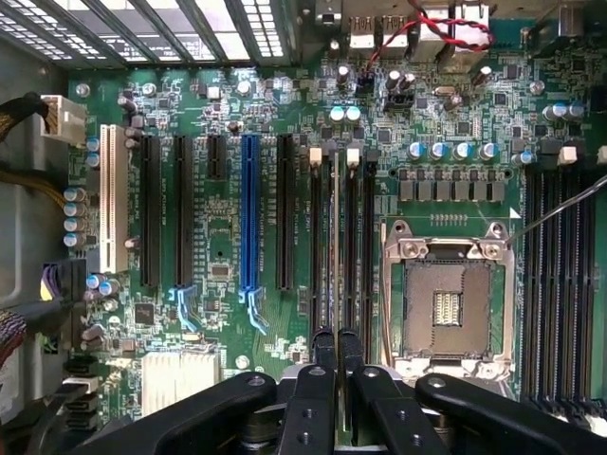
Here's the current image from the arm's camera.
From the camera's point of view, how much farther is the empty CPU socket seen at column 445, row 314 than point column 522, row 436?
Around 13.9cm.

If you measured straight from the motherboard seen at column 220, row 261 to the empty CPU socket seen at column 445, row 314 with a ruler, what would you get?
Around 13.7cm.

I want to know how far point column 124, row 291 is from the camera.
Around 23.0cm.

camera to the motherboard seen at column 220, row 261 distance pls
Around 22.7cm.

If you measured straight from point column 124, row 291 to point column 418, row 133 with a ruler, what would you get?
Around 20.2cm.

